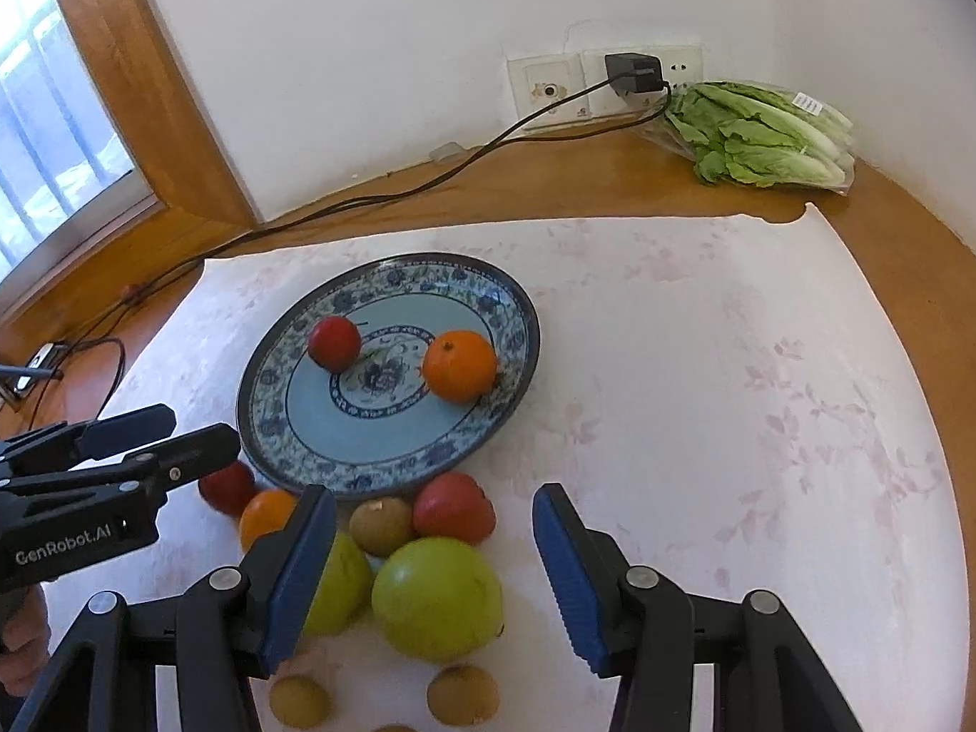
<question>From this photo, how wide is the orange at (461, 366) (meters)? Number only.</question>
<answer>0.034</answer>
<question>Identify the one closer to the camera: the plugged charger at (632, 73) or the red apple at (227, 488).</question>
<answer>red apple</answer>
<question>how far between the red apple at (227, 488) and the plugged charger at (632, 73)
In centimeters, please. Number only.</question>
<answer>50.1</answer>
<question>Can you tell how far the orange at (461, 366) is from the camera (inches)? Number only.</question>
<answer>7.9</answer>
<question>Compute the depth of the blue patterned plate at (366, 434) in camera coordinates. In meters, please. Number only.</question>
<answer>0.222</answer>
